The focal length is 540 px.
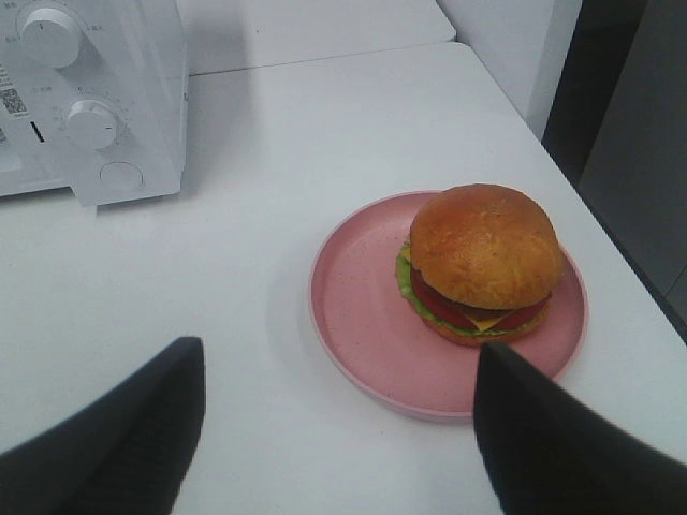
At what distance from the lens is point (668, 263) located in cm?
118.9

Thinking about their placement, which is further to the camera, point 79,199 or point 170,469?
point 79,199

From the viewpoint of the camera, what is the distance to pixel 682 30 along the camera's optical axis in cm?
102.3

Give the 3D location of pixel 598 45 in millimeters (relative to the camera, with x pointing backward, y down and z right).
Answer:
(-1187, -423, 558)

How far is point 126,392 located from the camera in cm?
8.9

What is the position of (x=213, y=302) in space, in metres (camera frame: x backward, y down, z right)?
(-0.439, 0.052, -0.106)

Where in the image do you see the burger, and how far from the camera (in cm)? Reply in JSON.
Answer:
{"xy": [482, 263], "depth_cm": 34.2}

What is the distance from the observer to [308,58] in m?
0.694

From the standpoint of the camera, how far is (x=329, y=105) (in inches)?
24.36

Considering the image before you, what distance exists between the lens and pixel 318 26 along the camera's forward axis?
749mm

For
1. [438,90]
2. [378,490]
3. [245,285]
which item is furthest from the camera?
[438,90]

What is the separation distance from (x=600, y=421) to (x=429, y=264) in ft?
0.899

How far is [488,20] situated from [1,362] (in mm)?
608

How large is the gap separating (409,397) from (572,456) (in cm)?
29.9

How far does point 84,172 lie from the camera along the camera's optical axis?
47.0 cm

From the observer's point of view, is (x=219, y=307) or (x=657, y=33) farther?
(x=657, y=33)

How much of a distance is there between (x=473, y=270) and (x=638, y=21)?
109.0 centimetres

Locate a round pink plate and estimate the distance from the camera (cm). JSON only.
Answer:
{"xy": [360, 311], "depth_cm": 41.9}

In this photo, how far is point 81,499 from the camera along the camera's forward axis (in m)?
0.061
